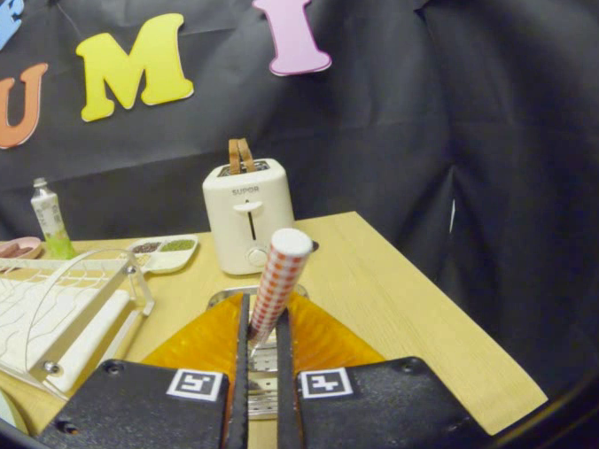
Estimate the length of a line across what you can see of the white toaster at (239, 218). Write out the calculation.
True size: about 11.7 cm
Edge pixels: (209, 224), (292, 209)
Size in the image = sqrt((292 - 209)^2 + (224 - 209)^2) = 84 px
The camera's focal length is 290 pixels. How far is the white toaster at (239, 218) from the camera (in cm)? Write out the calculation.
Depth = focal length * true size / size in the image = 290 * 11.7 / 84 = 40.4 cm
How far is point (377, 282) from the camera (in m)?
0.335
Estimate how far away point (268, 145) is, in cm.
71.6
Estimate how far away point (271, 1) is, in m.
0.651
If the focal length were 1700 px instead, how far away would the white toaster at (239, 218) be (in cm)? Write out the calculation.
Depth = focal length * true size / size in the image = 1700 * 11.7 / 84 = 236.8 cm
